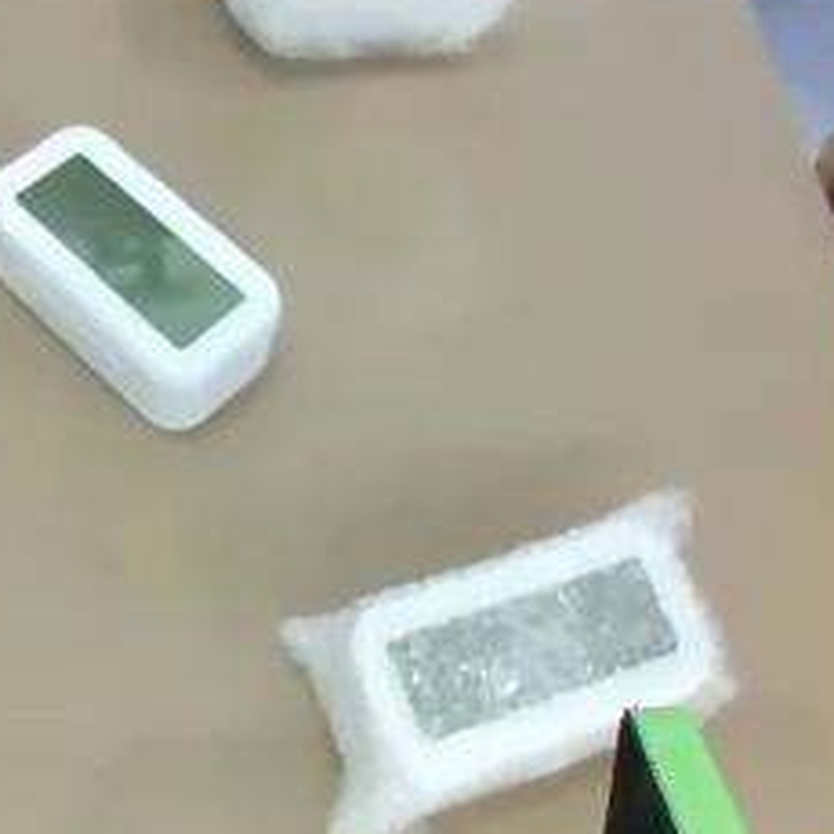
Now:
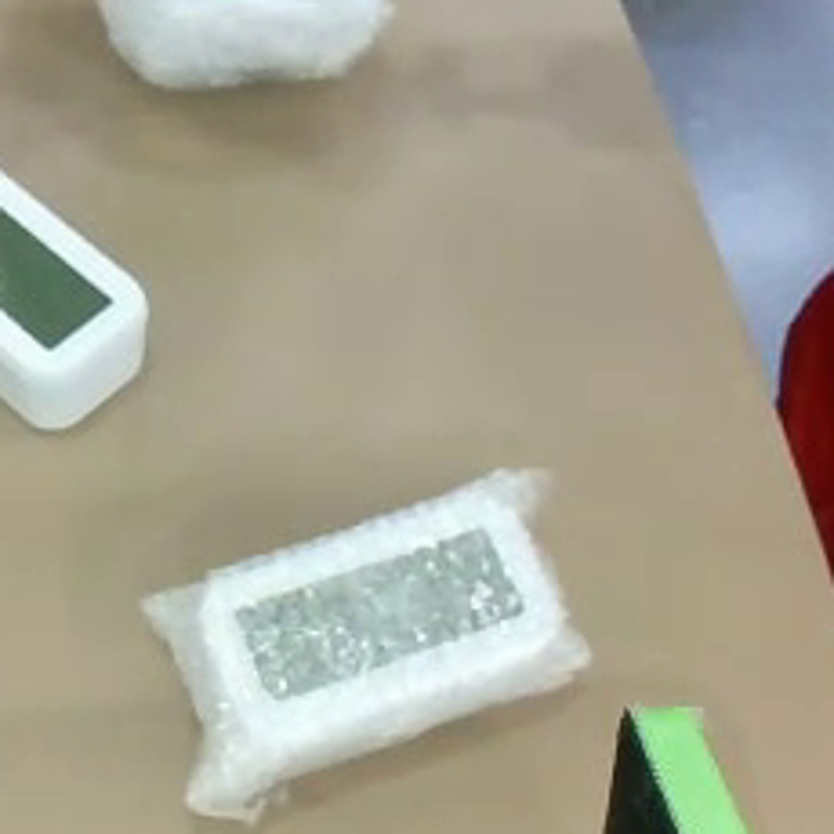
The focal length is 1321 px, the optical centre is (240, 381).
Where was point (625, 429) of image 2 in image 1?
[759, 444]
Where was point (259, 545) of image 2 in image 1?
[395, 561]
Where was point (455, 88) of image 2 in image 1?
[581, 71]
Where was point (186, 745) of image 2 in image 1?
[327, 779]
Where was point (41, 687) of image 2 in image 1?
[171, 711]
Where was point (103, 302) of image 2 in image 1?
[235, 297]
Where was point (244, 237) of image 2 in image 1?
[372, 225]
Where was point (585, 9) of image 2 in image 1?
out of view
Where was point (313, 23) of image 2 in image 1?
out of view
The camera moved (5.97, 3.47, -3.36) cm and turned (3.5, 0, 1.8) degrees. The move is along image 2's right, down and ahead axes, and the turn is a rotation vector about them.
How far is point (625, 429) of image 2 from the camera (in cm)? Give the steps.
Match in image 1: (759, 444)
Lens distortion: too large to triangulate
Estimated depth ≈ 62.2 cm
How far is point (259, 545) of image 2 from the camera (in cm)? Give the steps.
Match in image 1: (395, 561)
Lens distortion: small
With the camera's turn undone = (395, 561) rotated by (-3.5, 0, -1.8) degrees = (403, 639)
Disparity in x = 403 − 259 = 144 px
Pixels from centre = 403 − 240 = 163 px
Depth = (focal length × move right − pixels from centre × move ahead) / disparity = (1321 × 5.97 − 163 × (-3.36)) / 144 = (7886.37 − (-547.68)) / 144 = 8434.05 / 144 = 58.6 cm
